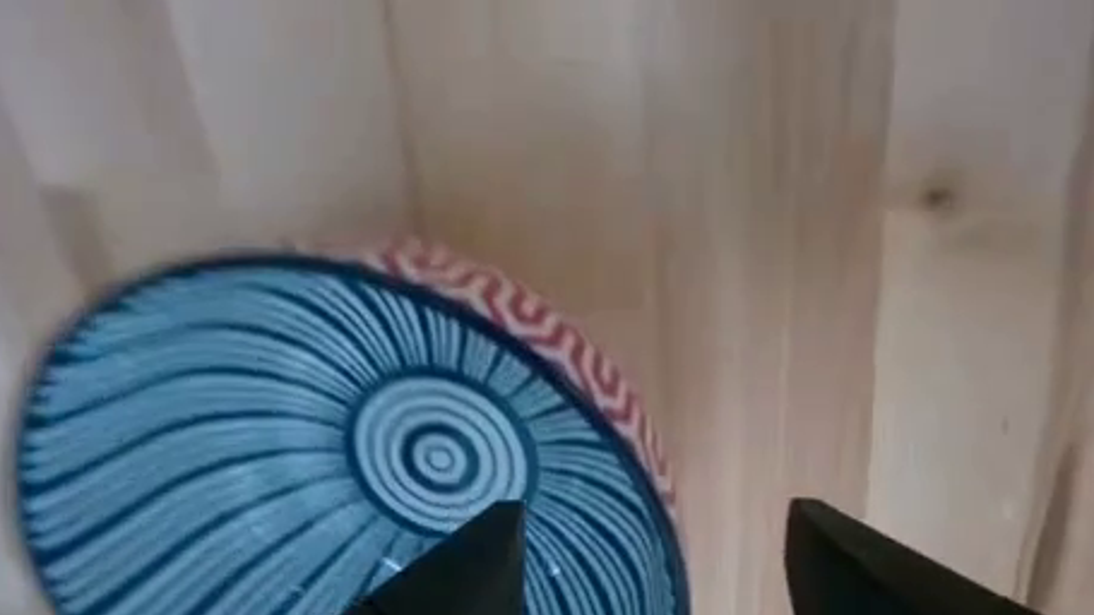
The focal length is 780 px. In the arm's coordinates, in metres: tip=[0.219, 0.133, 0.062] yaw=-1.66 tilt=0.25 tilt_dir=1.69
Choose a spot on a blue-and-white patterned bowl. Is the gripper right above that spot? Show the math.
Blue-and-white patterned bowl: pixel (316, 534)
Going straight down, the gripper lands at: (684, 526)
Gap right in the picture ≈ -0.083 m
Gap up in the picture ≈ -0.030 m
Picture right, in the arm's axes = (cos(yaw), sin(yaw)) = (cos(-1.66), sin(-1.66)) = (-0.089, -0.996)
Picture up, in the arm's axes = (-sin(yaw), cos(yaw)) = (0.996, -0.089)
Move = gap right × picture right + gap up × picture up = -0.083 × (-0.089, -0.996) + (-0.030) × (0.996, -0.089) = (-0.022, 0.085) m
New position = tip + move = (0.219, 0.133) + (-0.022, 0.085) = (0.197, 0.218) m
Distance to move = √((-0.022)² + 0.085²) = 0.088 m
Lined up (within 0.02 m)? 0.088 ≥ 0.02, so no
